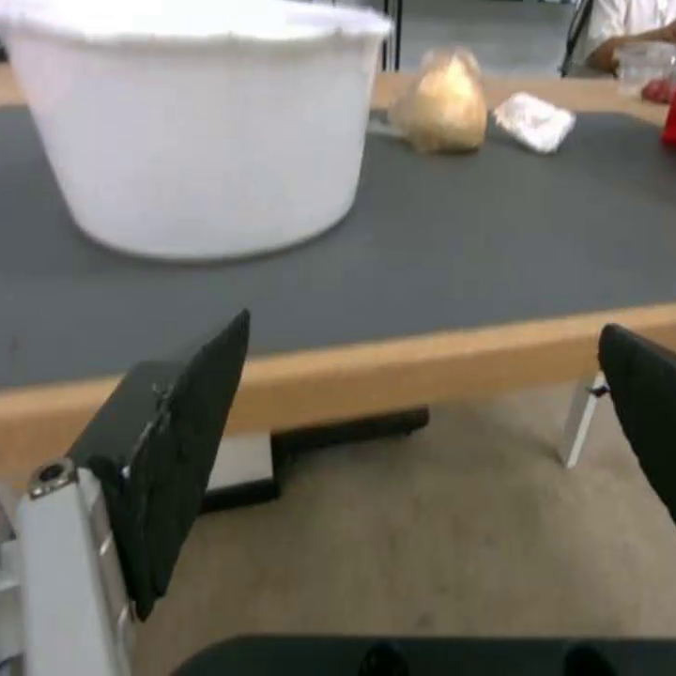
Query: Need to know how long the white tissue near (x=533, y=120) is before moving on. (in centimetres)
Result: roughly 7.2 centimetres
